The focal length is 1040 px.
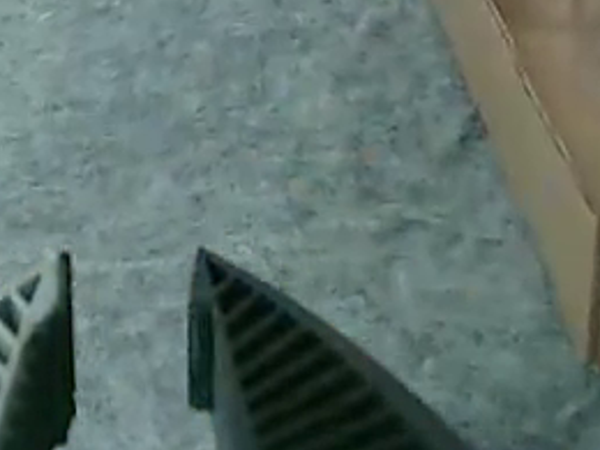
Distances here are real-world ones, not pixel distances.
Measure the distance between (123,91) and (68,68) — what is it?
3.1cm

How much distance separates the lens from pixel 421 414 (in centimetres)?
10.2

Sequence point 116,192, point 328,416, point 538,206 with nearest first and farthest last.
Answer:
1. point 328,416
2. point 538,206
3. point 116,192

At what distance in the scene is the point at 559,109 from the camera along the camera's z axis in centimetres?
32.3

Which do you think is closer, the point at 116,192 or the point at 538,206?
the point at 538,206

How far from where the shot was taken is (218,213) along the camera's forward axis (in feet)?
1.047

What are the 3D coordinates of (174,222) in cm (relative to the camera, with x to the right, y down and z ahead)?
(-3.9, 0.0, 32.0)

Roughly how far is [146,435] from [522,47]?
17.3cm

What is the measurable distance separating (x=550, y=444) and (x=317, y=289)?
7.3 cm

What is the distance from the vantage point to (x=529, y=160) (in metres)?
0.267

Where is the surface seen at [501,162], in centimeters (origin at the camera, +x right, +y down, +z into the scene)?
(5.7, -1.8, 30.5)

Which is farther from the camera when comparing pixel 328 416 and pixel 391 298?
pixel 391 298

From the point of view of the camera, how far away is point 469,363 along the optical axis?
0.272 meters

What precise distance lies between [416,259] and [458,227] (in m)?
0.016

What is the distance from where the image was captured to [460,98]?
333mm

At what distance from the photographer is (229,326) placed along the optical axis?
11.6 centimetres

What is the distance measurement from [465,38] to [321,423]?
0.769 ft

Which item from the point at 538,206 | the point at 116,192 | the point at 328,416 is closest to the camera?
the point at 328,416

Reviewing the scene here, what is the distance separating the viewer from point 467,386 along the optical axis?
0.267m

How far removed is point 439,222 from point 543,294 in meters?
0.036

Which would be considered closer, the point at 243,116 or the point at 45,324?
the point at 45,324

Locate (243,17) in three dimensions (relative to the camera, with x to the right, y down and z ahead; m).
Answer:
(-0.021, -0.077, 0.382)

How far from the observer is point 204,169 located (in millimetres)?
333
